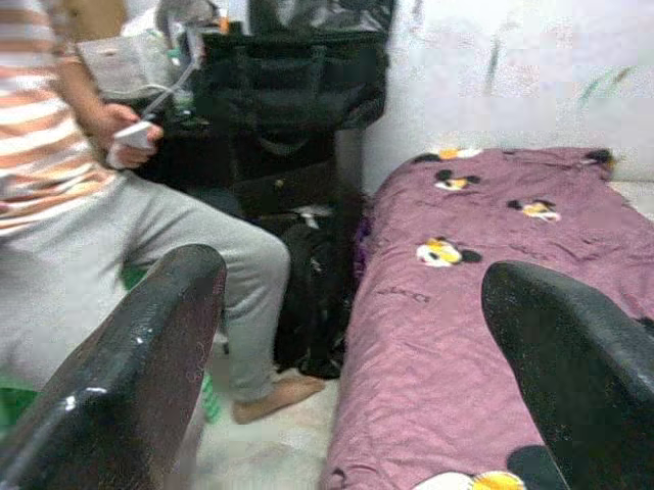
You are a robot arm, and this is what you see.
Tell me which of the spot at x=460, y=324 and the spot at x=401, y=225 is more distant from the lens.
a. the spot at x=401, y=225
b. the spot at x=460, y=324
a
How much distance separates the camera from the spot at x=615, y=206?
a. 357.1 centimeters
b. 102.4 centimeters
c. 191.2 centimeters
b
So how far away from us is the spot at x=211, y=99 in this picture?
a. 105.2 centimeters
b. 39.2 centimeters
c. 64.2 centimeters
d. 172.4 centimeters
a
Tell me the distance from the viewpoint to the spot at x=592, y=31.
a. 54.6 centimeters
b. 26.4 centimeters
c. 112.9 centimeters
c
